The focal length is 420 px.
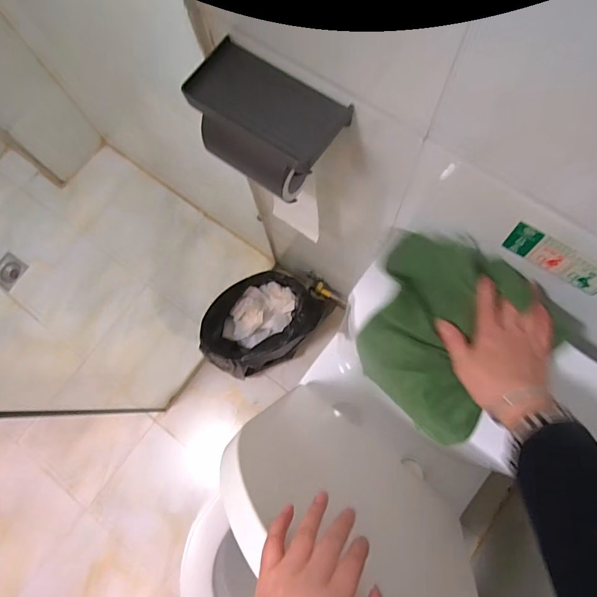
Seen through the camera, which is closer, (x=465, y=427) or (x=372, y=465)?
(x=465, y=427)

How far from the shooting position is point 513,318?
0.438 metres

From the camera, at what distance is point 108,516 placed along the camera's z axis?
974 mm

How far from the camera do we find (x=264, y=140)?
1.368 ft

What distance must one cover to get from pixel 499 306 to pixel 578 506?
0.651ft

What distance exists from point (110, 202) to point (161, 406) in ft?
1.832

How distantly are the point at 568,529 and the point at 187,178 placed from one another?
94.2 centimetres

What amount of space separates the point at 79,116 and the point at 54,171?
155 mm

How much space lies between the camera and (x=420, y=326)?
45.3 cm

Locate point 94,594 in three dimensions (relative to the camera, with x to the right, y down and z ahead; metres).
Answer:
(-0.457, 0.664, 0.942)

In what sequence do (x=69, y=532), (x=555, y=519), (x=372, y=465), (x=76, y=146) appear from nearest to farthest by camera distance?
(x=555, y=519)
(x=372, y=465)
(x=69, y=532)
(x=76, y=146)

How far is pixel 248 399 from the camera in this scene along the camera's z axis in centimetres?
102.9

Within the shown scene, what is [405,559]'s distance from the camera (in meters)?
0.528

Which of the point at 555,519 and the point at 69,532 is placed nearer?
the point at 555,519

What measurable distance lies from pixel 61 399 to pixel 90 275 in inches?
12.38

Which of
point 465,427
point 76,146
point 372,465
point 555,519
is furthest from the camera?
point 76,146

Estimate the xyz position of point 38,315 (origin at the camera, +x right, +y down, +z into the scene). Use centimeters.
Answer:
(-65.4, 4.3, 105.5)

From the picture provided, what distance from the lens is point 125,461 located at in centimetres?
100.1

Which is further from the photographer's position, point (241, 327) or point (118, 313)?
point (118, 313)

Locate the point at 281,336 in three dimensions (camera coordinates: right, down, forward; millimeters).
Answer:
(-36, 81, 896)

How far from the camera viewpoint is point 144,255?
108.2 centimetres

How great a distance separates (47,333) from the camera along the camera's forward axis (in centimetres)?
105.0

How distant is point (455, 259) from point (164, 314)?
0.769m
